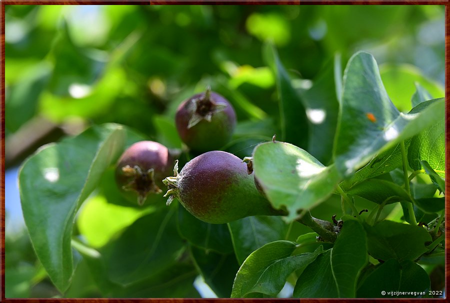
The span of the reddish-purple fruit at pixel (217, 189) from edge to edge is two centimetres.
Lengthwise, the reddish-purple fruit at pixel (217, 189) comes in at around four centimetres.
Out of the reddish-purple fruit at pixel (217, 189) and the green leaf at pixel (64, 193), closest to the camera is the reddish-purple fruit.
